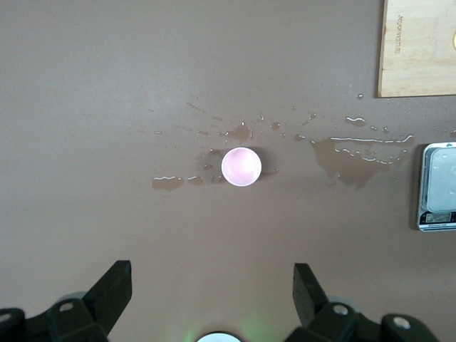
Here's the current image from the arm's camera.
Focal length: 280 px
<question>Not the length, the width: how wide is the pink cup @ (241, 164)?</question>
<answer>7.7 cm</answer>
